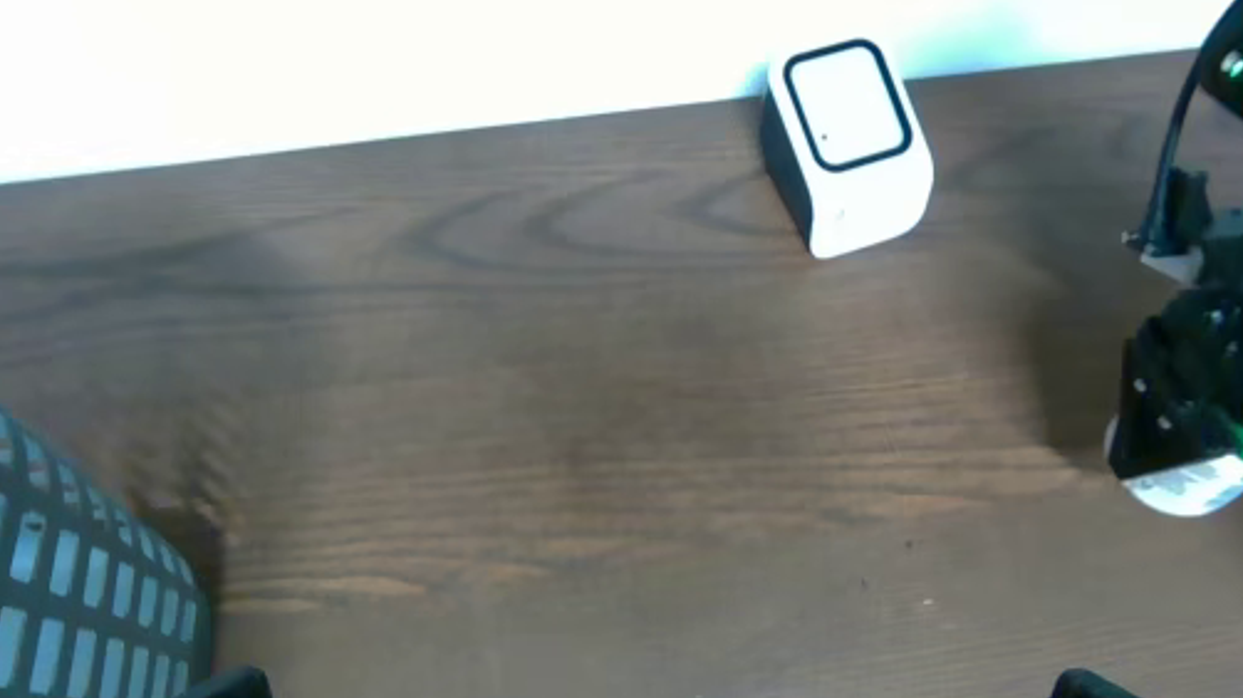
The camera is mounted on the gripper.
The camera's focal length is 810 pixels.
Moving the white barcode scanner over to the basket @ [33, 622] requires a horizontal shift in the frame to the left.
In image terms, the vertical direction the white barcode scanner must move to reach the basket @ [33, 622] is down.
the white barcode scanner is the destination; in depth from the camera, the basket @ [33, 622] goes farther
